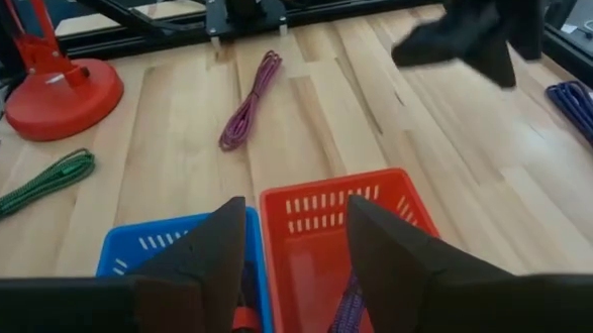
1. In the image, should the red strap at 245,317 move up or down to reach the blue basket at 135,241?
up
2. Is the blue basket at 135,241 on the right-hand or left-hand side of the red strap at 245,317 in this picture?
left
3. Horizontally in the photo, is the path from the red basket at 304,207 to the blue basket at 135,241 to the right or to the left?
left
